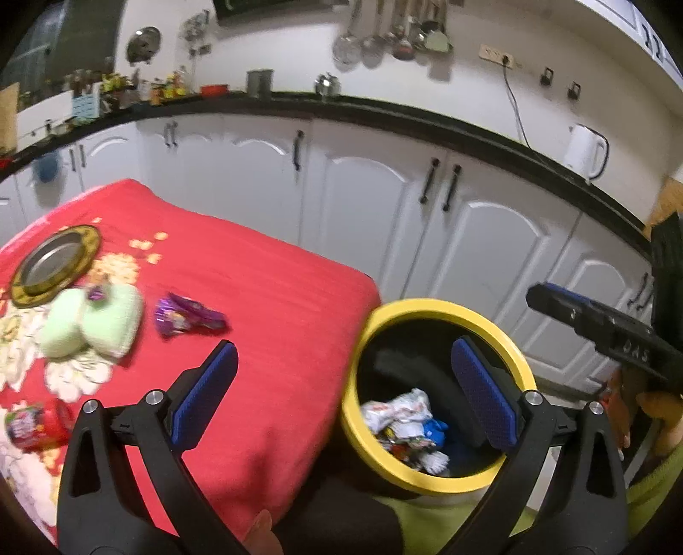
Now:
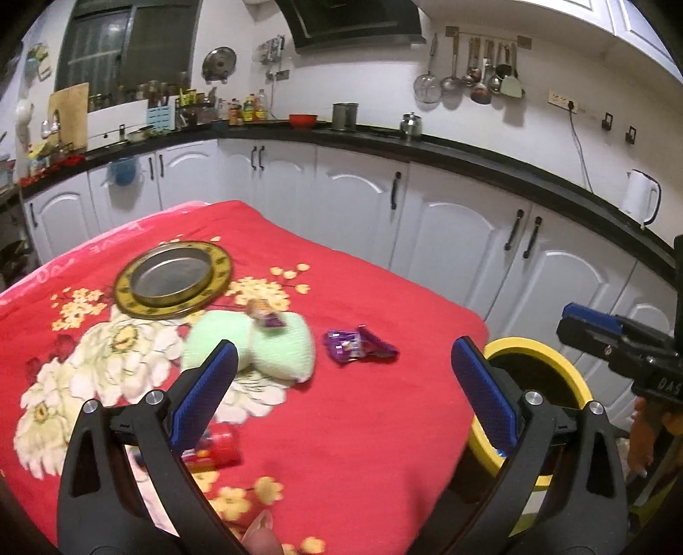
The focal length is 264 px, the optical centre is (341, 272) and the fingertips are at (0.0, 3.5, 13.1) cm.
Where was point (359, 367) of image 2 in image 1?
[185, 340]
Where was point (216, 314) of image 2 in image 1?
[65, 294]
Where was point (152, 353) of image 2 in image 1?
[24, 338]
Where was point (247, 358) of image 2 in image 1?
[80, 335]
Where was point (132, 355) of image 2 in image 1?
[14, 343]
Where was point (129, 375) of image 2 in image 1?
[11, 362]
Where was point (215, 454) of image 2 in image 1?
[48, 428]
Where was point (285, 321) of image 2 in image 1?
[111, 293]
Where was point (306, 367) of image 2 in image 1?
[123, 341]
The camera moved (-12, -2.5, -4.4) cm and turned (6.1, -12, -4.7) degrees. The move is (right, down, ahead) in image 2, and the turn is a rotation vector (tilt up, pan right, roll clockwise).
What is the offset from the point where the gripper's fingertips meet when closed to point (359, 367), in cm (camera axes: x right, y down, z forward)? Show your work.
Match in image 1: (185, 340)
Lens distortion: too large to triangulate
Depth by eye ≈ 25.9 cm
Right of the camera ≈ 1.9 cm
Down from the camera ≈ 9.9 cm
From the fingertips = (right, down, depth) - fingertips = (1.9, 9.9, 25.9) - (0.0, 3.5, 13.1) = (1.9, 6.4, 12.8) cm
Is that point where the fingertips would close? no
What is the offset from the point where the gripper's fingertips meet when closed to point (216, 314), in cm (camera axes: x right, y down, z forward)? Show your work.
Match in image 1: (65, 294)
Lens distortion: too large to triangulate
Depth by eye ≈ 25.6 cm
Right of the camera ≈ -13.3 cm
Down from the camera ≈ 4.6 cm
From the fingertips = (right, down, depth) - fingertips = (-13.3, 4.6, 25.6) - (0.0, 3.5, 13.1) = (-13.3, 1.1, 12.5) cm
Is that point where the fingertips would close? no
